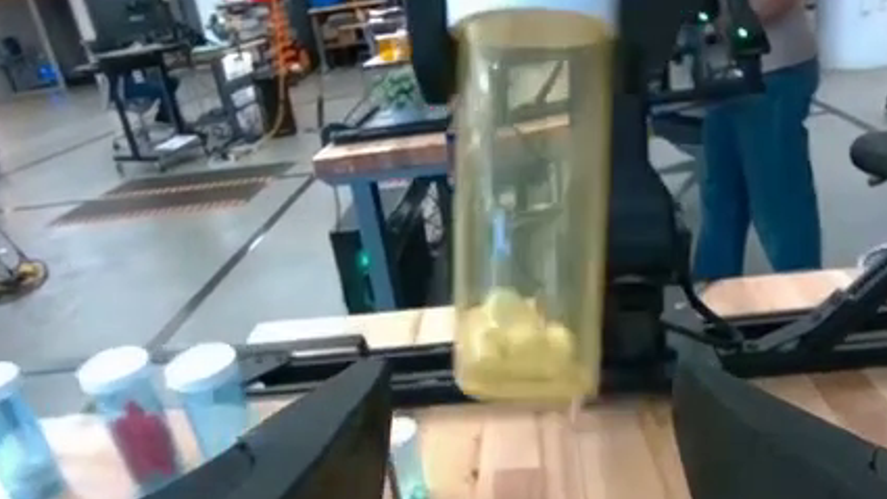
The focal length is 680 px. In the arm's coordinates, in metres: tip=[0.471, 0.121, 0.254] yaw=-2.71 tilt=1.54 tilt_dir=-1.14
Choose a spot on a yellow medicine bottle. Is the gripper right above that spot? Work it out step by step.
Yellow medicine bottle: at (533, 188)
Going straight down, the gripper lands at: (546, 393)
Error right in the picture ~ 0.002 m
Error up in the picture ~ 0.012 m
Picture right, in the arm's axes = (cos(yaw), sin(yaw)) = (cos(-2.71), sin(-2.71)) = (-0.908, -0.418)
Picture up, in the arm's axes = (-sin(yaw), cos(yaw)) = (0.418, -0.908)
Move = error right * picture right + error up * picture up = 0.002 * (-0.908, -0.418) + 0.012 * (0.418, -0.908) = (0.003, -0.012) m
New position = tip + move = (0.471, 0.121) + (0.003, -0.012) = (0.474, 0.109) m
Length of the move = sqrt(0.003**2 + (-0.012)**2) = 0.012 m
Lined up (within 0.02 m)? 0.012 < 0.02, so yes
